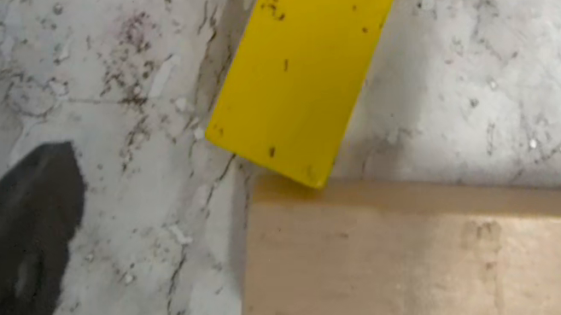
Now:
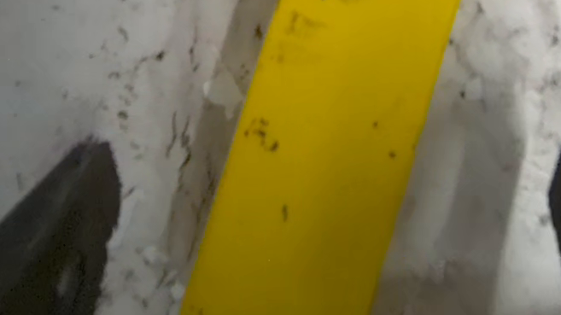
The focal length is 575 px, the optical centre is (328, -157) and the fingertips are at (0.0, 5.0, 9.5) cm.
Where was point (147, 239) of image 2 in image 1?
[179, 93]
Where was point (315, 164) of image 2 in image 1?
[310, 31]
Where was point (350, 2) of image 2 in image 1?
out of view
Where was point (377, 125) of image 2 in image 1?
[355, 8]
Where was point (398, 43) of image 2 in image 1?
out of view
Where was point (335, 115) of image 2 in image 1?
out of view
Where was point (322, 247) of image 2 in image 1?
[311, 92]
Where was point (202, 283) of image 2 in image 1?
[223, 110]
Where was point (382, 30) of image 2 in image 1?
out of view
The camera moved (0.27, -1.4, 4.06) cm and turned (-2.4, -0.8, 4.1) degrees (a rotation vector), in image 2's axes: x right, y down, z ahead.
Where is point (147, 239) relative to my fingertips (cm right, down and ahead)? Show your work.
Match in image 1: (179, 93)
Lens distortion: small
Without the rotation = (179, 93) rotated by (2.4, 0.8, -4.1) degrees = (207, 74)
Disparity in y = 74 − 239 = -165 px
Pixels from centre = 74 − (-157) = 231 px
Depth = (focal length × move down − pixels from centre × move ahead) ÷ disparity = (575 × (-1.4) − 231 × 4.06) ÷ (-165) = (-805 − 937.86) ÷ (-165) = -1742.86 ÷ (-165) = 10.6 cm
Right of the camera ≈ -3.3 cm
Down from the camera ≈ 6.9 cm
From the fingertips = (right, down, depth) − fingertips = (-3.3, 6.9, 10.6) − (0.0, 5.0, 9.5) = (-3.3, 1.9, 1.1) cm
Would the fingertips close on that exact spot? no
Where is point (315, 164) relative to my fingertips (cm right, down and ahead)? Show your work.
Match in image 1: (310, 31)
Lens distortion: small
Without the rotation = (310, 31) rotated by (2.4, 0.8, -4.1) degrees = (331, 5)
Disparity in y = 5 − 164 = -159 px
Pixels from centre = 5 − (-157) = 162 px
Depth = (focal length × move down − pixels from centre × move ahead) ÷ disparity = (575 × (-1.4) − 162 × 4.06) ÷ (-159) = (-805 − 657.72) ÷ (-159) = -1462.72 ÷ (-159) = 9.2 cm
Right of the camera ≈ -0.2 cm
Down from the camera ≈ 4.8 cm
From the fingertips = (right, down, depth) − fingertips = (-0.2, 4.8, 9.2) − (0.0, 5.0, 9.5) = (-0.2, -0.2, -0.3) cm
Would the fingertips close on that exact spot? yes
